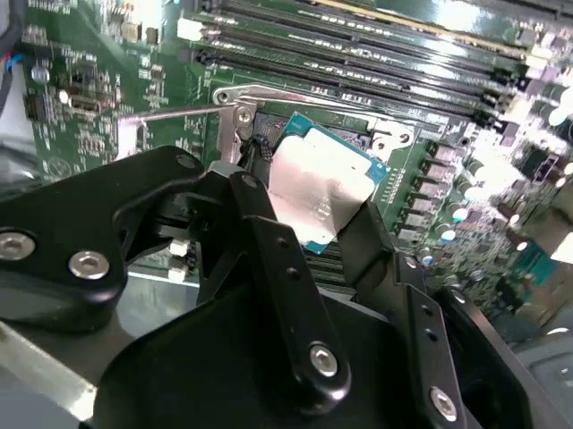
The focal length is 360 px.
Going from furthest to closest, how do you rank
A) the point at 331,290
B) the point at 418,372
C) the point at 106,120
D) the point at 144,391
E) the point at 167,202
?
the point at 331,290 > the point at 106,120 > the point at 167,202 > the point at 418,372 > the point at 144,391

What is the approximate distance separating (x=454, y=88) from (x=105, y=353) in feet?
0.578

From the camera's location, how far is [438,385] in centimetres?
7.2

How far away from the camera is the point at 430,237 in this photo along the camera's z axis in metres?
0.217

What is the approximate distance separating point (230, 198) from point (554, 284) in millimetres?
211

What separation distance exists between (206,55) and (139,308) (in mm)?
146

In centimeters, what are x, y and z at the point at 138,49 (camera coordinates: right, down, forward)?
(-6.9, -7.6, 16.4)

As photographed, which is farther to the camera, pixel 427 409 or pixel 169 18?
pixel 169 18

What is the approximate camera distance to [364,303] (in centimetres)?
12.1

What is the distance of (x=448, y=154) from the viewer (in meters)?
0.181

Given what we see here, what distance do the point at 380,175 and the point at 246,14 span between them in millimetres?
90

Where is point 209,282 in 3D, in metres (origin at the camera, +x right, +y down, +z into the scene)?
(-0.022, 0.021, 0.104)

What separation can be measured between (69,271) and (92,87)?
0.145 meters

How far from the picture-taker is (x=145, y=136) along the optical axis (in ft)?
0.611

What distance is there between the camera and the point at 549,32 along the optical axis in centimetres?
15.6

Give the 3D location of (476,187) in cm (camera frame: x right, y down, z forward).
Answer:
(10.3, -1.3, 19.0)

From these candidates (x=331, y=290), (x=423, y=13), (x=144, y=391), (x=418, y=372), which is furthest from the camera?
(x=331, y=290)

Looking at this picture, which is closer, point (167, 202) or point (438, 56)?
point (167, 202)

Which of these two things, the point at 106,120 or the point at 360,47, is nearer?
the point at 360,47

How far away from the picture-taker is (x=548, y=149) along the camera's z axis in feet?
0.604

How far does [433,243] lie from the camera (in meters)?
0.219

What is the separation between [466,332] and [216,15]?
0.153m

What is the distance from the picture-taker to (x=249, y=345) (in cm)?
6.9
